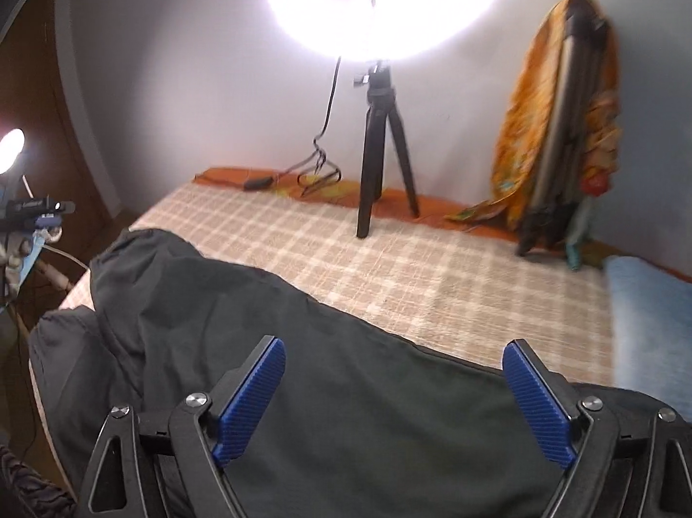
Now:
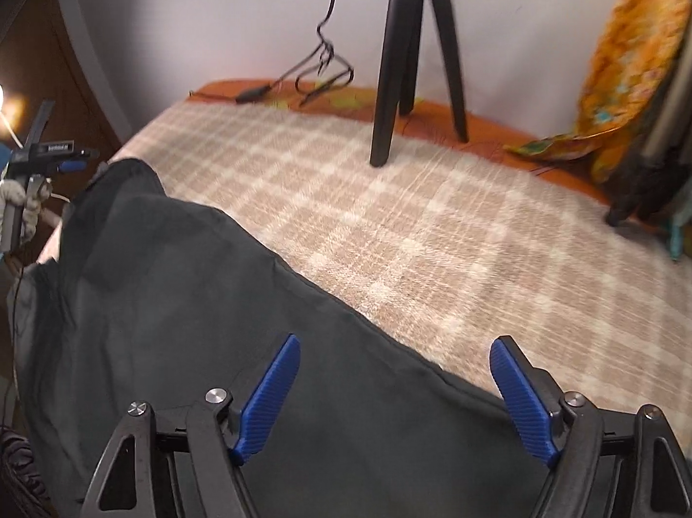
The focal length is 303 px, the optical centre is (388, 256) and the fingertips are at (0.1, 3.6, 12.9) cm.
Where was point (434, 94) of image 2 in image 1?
[394, 183]
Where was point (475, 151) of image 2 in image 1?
[425, 222]
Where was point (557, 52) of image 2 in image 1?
[475, 145]
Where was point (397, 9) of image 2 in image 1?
[370, 134]
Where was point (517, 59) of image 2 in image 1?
[448, 154]
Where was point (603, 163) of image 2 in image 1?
[512, 216]
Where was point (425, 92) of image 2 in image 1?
[389, 182]
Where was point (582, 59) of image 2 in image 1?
[491, 149]
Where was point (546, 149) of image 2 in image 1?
[473, 214]
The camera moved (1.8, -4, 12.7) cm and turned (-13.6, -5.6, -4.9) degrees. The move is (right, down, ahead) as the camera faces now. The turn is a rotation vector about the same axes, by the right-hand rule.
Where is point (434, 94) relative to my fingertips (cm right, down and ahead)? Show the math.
Same point in image 1: (394, 183)
Lens distortion: too large to triangulate
Estimated depth ≈ 28.6 cm
Right of the camera ≈ 4.8 cm
Down from the camera ≈ -17.1 cm
Offset = (right, down, depth) - fingertips = (4.8, -17.1, 28.6) - (0.1, 3.6, 12.9) = (4.7, -20.7, 15.7) cm
Between the fingers? no
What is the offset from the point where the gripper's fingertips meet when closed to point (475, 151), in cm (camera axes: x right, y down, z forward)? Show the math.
Same point in image 1: (425, 222)
Lens distortion: too large to triangulate
Estimated depth ≈ 24.4 cm
Right of the camera ≈ 7.5 cm
Down from the camera ≈ -9.1 cm
Offset = (right, down, depth) - fingertips = (7.5, -9.1, 24.4) - (0.1, 3.6, 12.9) = (7.4, -12.7, 11.5) cm
Between the fingers? no
